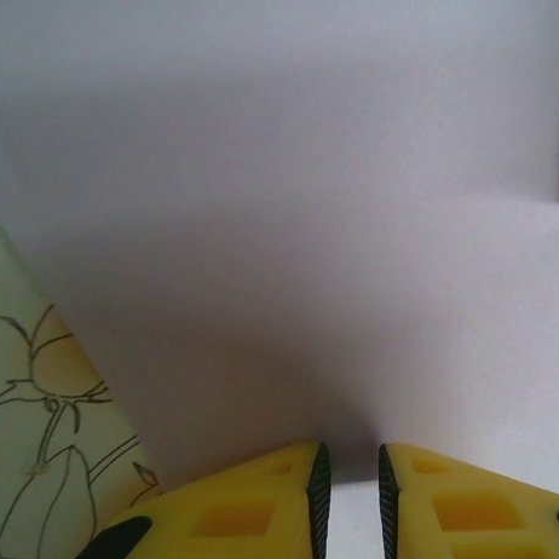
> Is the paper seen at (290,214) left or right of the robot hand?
My answer: left.
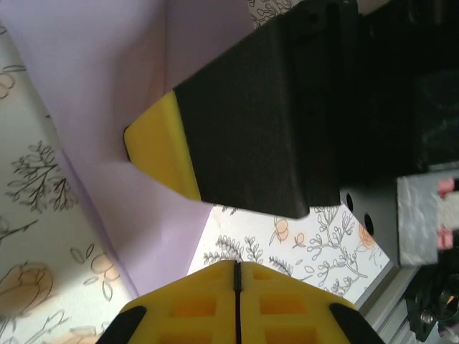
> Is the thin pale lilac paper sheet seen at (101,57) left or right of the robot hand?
My answer: left.
